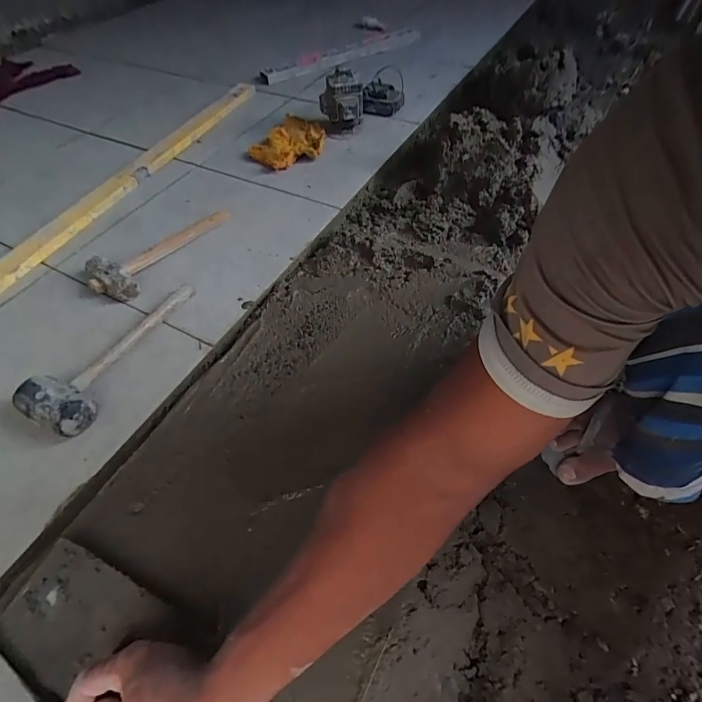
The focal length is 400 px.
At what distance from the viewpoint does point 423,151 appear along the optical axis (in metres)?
1.01

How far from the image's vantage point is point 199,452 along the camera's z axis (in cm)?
52.5

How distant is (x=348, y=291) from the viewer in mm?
670

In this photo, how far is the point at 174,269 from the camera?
2.319 feet

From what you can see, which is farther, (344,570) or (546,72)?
(546,72)

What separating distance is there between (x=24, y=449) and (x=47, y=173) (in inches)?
28.15

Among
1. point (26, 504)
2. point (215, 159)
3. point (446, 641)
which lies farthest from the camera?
point (215, 159)

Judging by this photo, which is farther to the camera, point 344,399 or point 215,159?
point 215,159

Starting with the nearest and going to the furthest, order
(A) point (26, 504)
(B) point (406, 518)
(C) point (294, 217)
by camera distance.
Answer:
(B) point (406, 518) < (A) point (26, 504) < (C) point (294, 217)

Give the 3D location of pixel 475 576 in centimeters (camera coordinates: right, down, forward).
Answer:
(14.0, 25.3, 44.4)

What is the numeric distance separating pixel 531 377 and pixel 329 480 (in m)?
0.32

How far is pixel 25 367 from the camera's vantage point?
62.8 cm

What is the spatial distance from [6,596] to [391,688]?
0.43 metres

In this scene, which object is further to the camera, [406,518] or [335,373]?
[335,373]

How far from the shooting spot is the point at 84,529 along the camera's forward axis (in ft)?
1.53

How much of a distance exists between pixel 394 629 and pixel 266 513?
0.18 m

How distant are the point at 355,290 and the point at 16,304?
60.3 cm

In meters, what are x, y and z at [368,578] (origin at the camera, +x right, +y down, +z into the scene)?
(0.013, 0.169, 0.295)

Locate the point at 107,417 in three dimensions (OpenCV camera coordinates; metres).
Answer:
(-0.337, 0.093, 0.549)

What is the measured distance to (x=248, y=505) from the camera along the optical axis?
1.563ft

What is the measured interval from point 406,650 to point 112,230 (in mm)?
884

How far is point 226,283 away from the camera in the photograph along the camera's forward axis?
70.9cm

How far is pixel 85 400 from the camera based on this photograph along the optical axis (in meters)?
0.53
